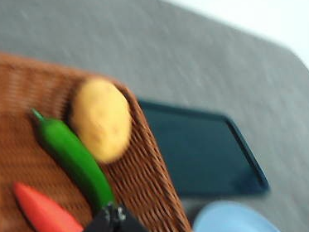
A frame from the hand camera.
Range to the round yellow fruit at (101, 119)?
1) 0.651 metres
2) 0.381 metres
2
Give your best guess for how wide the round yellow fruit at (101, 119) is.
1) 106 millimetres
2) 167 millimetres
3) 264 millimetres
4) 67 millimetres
4
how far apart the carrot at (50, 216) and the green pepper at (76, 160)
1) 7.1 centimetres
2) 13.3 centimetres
1
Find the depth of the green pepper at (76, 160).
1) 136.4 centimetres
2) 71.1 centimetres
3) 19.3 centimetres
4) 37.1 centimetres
4
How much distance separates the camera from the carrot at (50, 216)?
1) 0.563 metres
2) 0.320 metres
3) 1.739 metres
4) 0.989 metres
2
